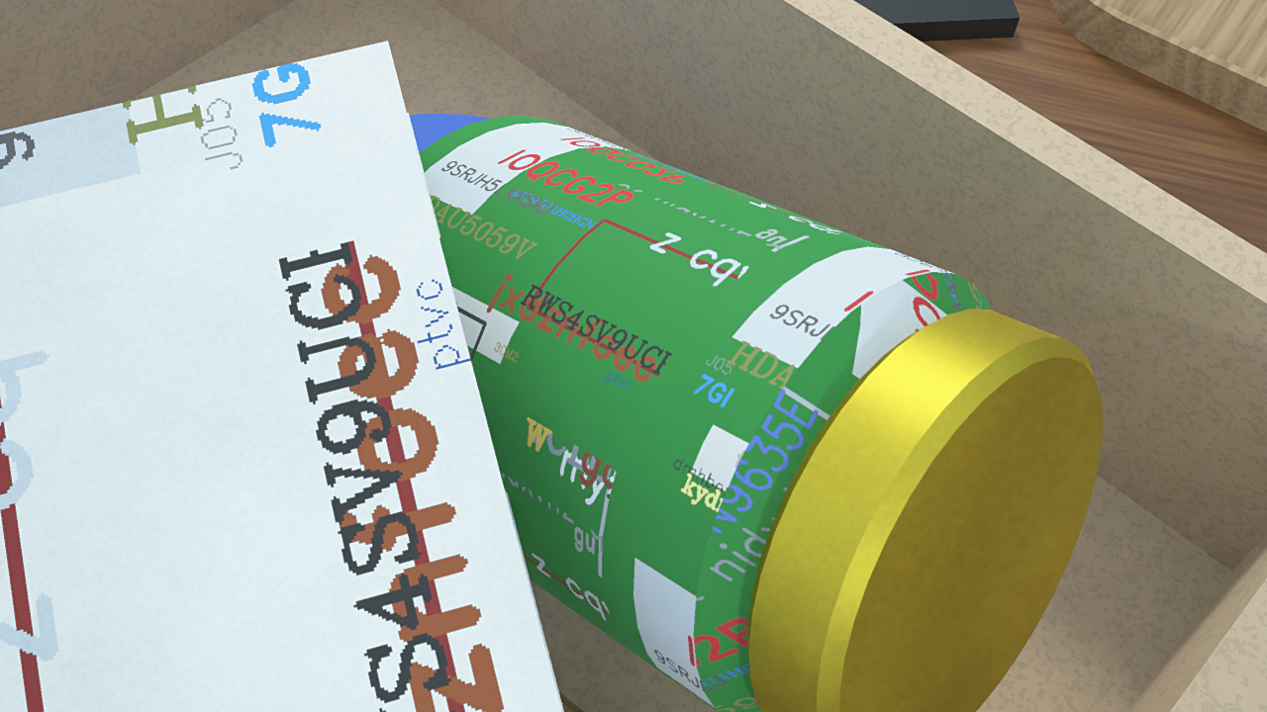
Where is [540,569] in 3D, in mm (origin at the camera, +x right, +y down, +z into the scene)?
(-14, 32, 200)

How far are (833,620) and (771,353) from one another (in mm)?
34

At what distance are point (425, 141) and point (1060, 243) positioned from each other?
0.145 meters

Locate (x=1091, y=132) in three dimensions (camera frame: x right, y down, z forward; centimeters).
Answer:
(12.4, -6.1, 36.5)

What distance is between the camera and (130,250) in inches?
7.29

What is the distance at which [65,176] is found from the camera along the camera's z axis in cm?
18.9

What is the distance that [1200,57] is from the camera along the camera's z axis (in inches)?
14.33

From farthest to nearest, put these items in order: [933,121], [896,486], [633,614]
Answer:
[933,121]
[633,614]
[896,486]

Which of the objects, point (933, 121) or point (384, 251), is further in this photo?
point (933, 121)

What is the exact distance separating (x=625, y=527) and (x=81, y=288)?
3.17 inches

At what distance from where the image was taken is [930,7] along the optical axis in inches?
14.94

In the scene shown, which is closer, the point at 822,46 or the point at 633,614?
the point at 633,614

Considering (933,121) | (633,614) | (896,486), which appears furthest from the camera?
(933,121)

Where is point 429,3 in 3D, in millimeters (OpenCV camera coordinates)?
(-57, -99, 379)

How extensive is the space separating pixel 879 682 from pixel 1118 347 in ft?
0.414

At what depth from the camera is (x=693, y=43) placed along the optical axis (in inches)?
12.14

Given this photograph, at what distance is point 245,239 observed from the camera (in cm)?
18.6

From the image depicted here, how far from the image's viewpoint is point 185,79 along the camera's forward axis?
35.9 cm

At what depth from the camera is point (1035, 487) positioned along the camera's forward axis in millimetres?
187

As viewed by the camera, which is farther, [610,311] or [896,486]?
[610,311]

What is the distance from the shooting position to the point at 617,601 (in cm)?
18.6

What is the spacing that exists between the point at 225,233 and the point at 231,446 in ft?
0.100

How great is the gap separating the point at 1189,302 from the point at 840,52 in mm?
84
